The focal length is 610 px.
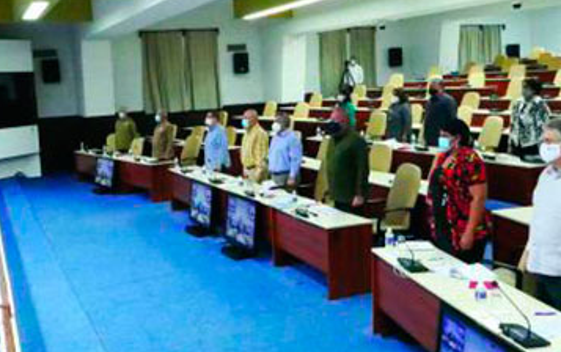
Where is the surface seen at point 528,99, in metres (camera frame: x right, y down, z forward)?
(2.96, -0.90, 8.42)

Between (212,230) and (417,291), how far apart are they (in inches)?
159

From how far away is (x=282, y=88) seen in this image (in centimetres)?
1599

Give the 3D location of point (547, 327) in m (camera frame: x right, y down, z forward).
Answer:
(1.25, 0.74, 3.20)

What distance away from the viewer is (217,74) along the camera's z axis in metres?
15.7

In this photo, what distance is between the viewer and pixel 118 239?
776cm

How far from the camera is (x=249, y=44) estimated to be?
16292mm

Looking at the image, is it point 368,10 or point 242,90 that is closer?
point 368,10

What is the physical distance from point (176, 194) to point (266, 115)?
6.16m

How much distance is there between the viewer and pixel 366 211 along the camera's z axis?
6.77m

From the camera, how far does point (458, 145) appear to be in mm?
4864

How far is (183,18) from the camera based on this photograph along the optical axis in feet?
48.9

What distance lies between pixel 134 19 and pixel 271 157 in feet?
12.1

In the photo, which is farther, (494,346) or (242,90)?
(242,90)

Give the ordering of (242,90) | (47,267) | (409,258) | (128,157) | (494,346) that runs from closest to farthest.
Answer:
(494,346), (409,258), (47,267), (128,157), (242,90)

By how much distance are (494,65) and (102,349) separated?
57.2 ft

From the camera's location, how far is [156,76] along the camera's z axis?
579 inches

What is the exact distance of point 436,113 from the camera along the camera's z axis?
30.5 feet

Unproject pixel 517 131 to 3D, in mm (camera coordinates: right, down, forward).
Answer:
(2918, -534, 8605)

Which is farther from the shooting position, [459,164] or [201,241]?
[201,241]

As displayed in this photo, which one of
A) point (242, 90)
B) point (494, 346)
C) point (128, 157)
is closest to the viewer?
point (494, 346)

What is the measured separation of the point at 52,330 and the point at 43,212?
512cm

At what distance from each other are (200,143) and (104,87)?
148 inches
